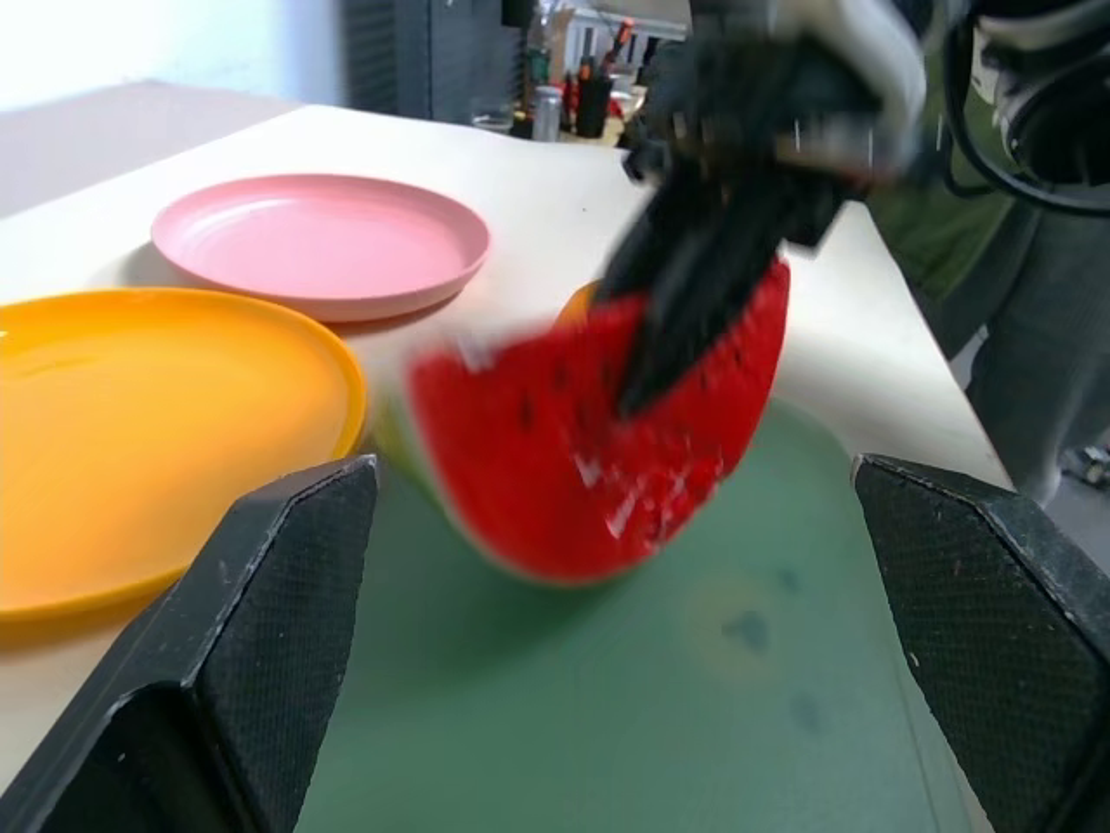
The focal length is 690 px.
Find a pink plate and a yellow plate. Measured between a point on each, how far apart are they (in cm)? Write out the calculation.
Pink plate: at (333, 247), depth ≈ 43.8 cm
Yellow plate: at (156, 403), depth ≈ 28.7 cm
Difference in the image plane ≈ 10.8 cm
Depth difference = 43.8 − 28.7 = 15.1 cm
Total distance = √(difference in the image plane² + depth difference²) = √(10.8² + 15.1²) = 18.6 cm
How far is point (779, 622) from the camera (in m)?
0.229
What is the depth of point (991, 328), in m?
0.911
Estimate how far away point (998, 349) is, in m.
0.908
